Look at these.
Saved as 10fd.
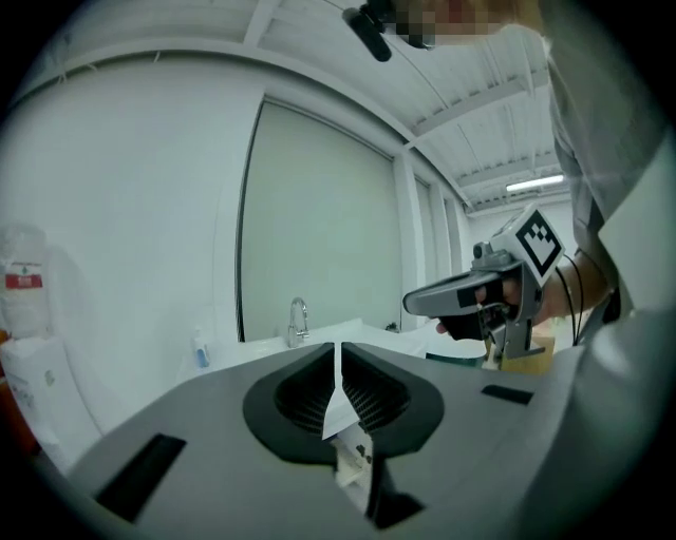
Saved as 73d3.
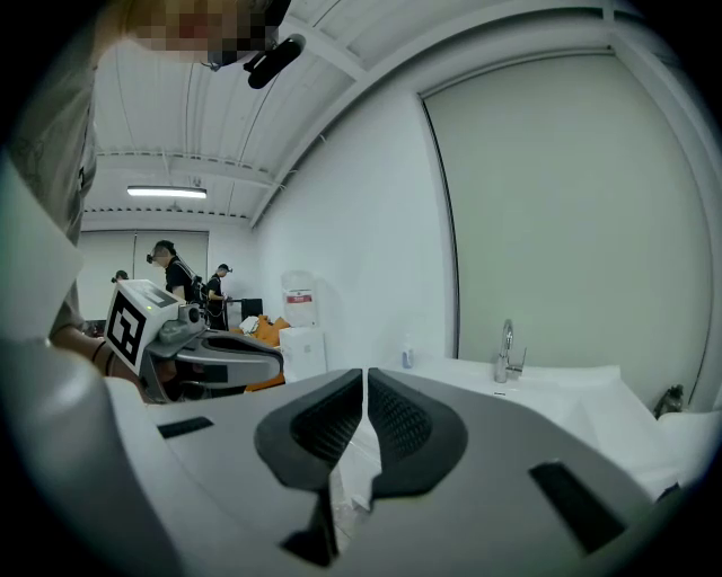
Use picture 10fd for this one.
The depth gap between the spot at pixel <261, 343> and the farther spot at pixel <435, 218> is 1.608 m.
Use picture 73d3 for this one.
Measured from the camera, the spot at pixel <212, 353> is 0.122 m away.
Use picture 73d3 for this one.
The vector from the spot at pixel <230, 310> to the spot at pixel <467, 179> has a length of 3.748 m.
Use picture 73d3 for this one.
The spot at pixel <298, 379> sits 1.220 m from the camera.
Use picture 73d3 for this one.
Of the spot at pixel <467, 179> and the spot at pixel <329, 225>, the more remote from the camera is the spot at pixel <329, 225>.
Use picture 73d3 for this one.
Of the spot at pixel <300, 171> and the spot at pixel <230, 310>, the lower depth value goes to the spot at pixel <300, 171>.
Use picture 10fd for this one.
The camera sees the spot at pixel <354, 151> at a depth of 1.370 m.
